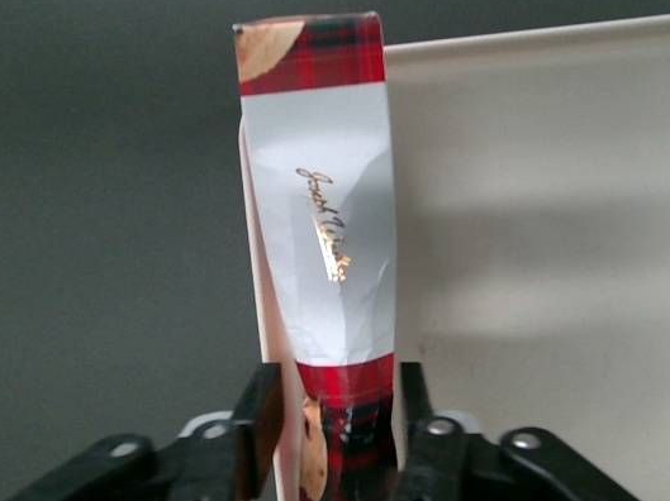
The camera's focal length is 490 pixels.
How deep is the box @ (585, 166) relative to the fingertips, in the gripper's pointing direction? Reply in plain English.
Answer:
2.0 in more.
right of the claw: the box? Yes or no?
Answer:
yes
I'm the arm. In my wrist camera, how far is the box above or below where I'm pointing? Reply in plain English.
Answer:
You need 2.7 in up.
